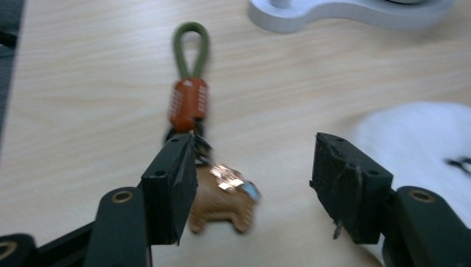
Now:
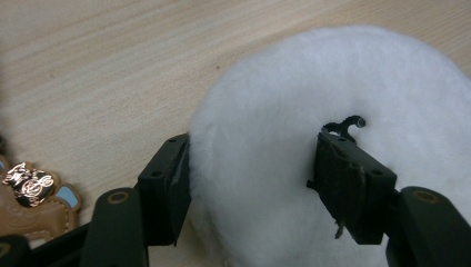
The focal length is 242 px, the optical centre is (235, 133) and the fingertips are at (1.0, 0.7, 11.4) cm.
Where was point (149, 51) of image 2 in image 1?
[299, 109]
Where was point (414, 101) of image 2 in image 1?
out of view
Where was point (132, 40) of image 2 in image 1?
[287, 101]
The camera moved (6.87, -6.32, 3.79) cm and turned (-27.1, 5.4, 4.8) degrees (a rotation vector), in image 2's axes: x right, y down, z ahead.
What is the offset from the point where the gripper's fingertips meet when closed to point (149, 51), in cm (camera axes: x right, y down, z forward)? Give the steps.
In image 1: (299, 109)
Lens distortion: small
With the camera's turn undone = (299, 109) rotated by (27.1, -5.4, -4.8) degrees = (276, -26)
Parallax in x = 276 - 149 = 127 px
Pixels from centre = 276 - 235 = 41 px
Depth = (focal length * move right - pixels from centre * move ahead) / parallax = (242 * 6.87 - 41 * 3.79) / 127 = (1662.54 - 155.39) / 127 = 1507.15 / 127 = 11.9 cm
Right of the camera = (x - centre x) * depth / focal length = (149 - 235) * 11.9 / 242 = -4.2 cm
Down from the camera = (y - centre y) * depth / focal length = (51 - 133) * 11.9 / 242 = -4.0 cm
From the fingertips = (right, down, depth) - fingertips = (-4.2, -4.0, 11.9) - (1.0, 0.7, 11.4) = (-5.2, -4.7, 0.5) cm
Between the fingers? no
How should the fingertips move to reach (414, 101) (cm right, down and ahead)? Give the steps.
In image 1: out of view, so can't triangulate
Depth: about 11.2 cm
Right of the camera = (x - centre x) * depth / focal length = (414 - 235) * 11.2 / 242 = 8.3 cm
Down from the camera = (y - centre y) * depth / focal length = (101 - 133) * 11.2 / 242 = -1.5 cm
From the fingertips = (right, down, depth) - fingertips = (8.3, -1.5, 11.2) - (1.0, 0.7, 11.4) = (7.3, -2.2, -0.2) cm
Between the fingers? no
